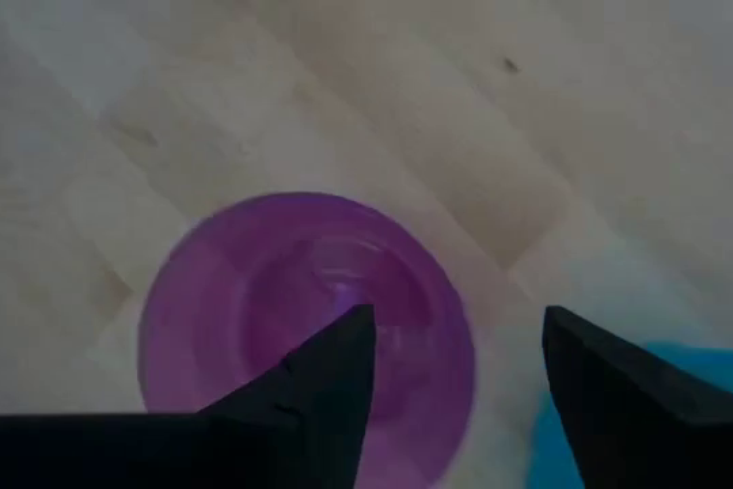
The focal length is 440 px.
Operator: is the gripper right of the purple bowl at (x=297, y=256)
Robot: yep
